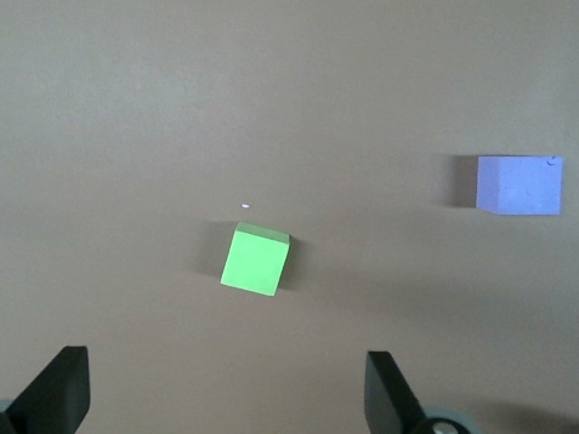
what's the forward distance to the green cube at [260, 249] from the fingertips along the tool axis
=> Around 33.4cm to go.
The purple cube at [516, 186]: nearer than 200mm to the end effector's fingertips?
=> No
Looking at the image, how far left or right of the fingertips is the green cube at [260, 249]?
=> My estimate is 1.3cm right.
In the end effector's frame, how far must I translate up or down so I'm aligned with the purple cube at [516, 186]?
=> The gripper should go 4.5cm up.
